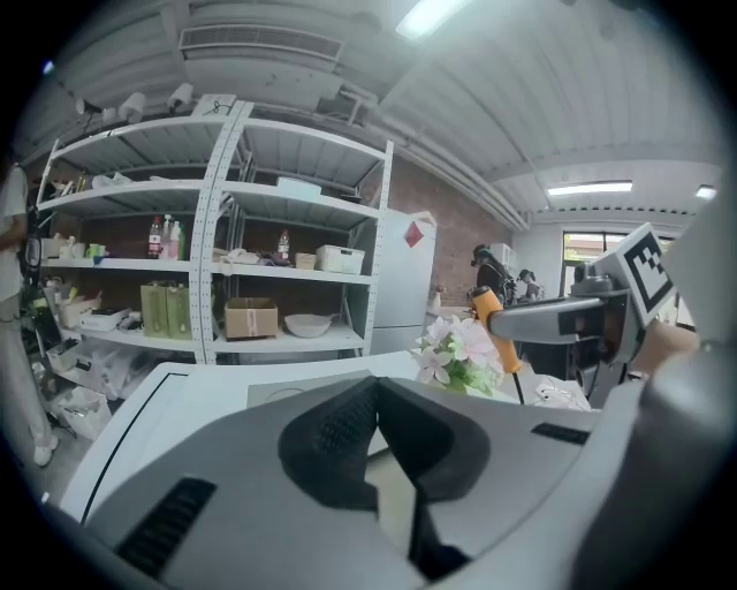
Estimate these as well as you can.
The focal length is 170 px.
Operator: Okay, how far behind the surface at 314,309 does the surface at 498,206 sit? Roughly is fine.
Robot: The surface at 498,206 is 0.9 m farther back.
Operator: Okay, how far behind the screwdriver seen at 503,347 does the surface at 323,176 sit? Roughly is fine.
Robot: The surface at 323,176 is 1.2 m farther back.
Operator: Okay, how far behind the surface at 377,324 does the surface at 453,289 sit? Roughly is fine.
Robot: The surface at 453,289 is 1.2 m farther back.
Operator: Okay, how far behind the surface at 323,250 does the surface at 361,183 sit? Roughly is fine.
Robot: The surface at 361,183 is 0.4 m farther back.
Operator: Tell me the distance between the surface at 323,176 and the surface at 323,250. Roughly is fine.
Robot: ~0.9 m
